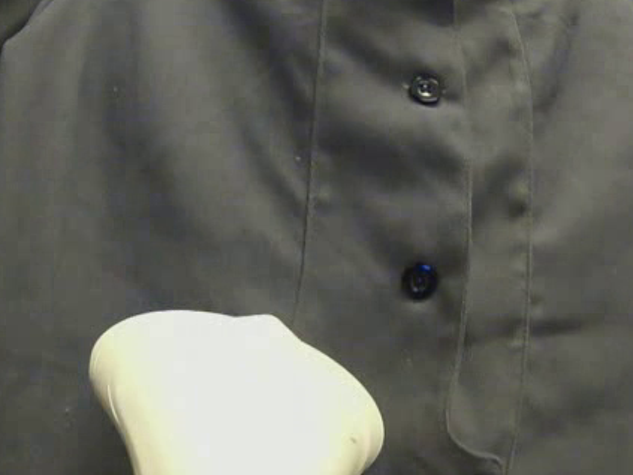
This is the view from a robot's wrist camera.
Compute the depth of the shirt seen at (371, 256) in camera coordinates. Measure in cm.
21.9 centimetres
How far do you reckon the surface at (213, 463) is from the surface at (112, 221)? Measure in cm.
13.8 centimetres
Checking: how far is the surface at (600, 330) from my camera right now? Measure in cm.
21.8 centimetres
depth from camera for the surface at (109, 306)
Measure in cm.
19.8 centimetres
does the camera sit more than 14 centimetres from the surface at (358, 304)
Yes
